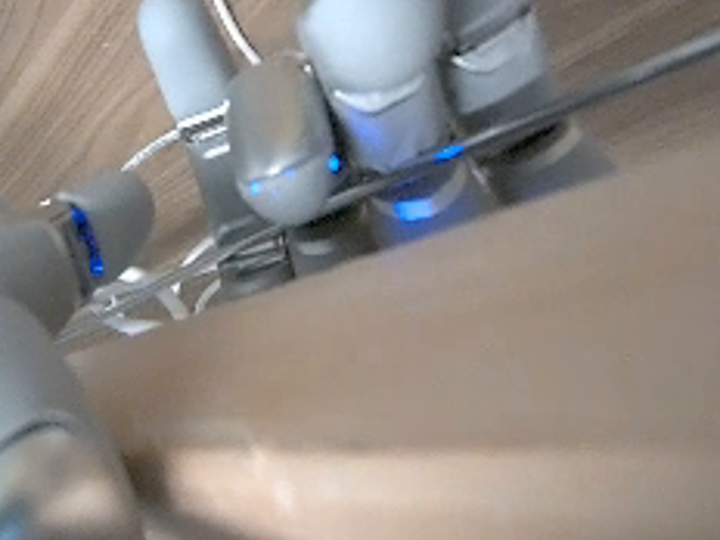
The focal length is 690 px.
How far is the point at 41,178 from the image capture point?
536 mm

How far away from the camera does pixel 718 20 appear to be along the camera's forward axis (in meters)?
0.285

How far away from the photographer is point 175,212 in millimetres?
493

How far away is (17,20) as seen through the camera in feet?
1.370

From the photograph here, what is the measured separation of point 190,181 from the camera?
0.463 metres

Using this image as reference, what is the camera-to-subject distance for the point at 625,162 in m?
0.338
